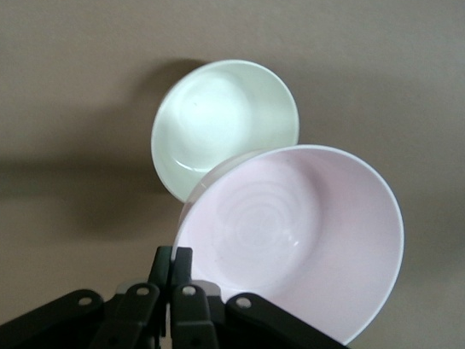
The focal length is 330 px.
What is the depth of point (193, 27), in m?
0.25
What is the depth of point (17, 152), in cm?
24.6
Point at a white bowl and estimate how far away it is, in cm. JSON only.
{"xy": [229, 108], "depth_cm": 27.1}
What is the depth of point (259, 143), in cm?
28.2
